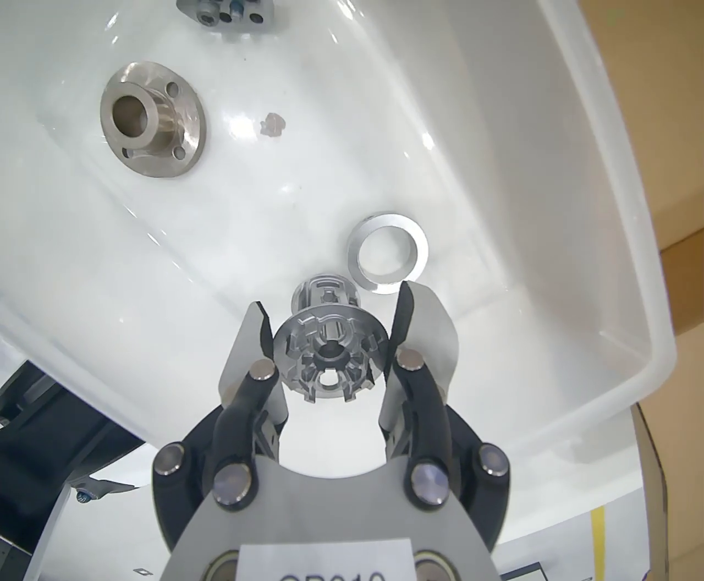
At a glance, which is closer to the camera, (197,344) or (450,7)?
(450,7)

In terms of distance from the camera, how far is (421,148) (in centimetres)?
15.3

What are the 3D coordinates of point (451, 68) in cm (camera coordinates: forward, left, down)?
(13.1, -5.6, -11.6)

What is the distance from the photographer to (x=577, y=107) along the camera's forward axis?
0.309ft

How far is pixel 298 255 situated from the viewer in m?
0.179

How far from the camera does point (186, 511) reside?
0.197 ft

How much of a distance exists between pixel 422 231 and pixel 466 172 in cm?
4.3

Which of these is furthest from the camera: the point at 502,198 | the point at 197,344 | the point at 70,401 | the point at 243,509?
the point at 70,401

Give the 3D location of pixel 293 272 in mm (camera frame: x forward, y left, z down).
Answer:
(185, 36, -11)

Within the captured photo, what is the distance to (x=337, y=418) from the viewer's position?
241 millimetres

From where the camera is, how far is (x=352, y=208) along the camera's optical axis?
16.7 centimetres

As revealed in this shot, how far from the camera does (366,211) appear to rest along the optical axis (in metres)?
0.168

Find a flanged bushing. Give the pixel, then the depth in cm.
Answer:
(151,126), 12.5 cm

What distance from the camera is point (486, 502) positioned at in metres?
0.062

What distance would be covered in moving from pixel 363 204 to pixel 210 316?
0.447 feet

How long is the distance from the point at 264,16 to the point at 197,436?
0.589 ft

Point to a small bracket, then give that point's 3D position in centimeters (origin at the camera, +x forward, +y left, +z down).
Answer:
[230,11], at (11.2, 5.3, -13.0)

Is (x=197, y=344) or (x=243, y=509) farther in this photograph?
(x=197, y=344)

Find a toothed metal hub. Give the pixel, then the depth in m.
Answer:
[330,352], 0.113 m

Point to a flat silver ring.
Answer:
[389, 258]

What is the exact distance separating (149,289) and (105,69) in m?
0.134
